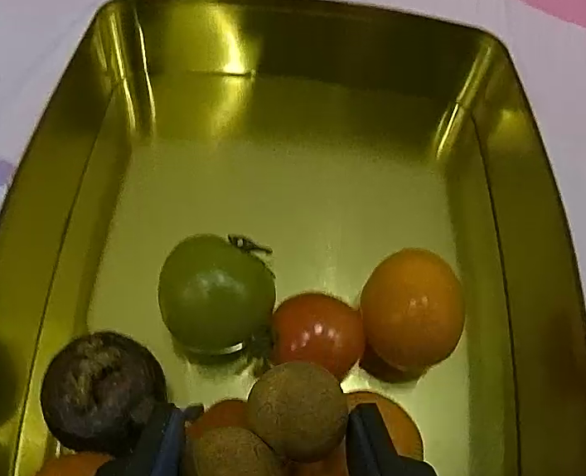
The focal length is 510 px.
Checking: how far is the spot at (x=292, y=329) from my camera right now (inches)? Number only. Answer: 5.9
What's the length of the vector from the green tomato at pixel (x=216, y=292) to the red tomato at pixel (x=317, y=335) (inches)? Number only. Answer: 1.3
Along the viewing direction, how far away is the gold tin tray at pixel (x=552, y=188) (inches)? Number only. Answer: 6.2
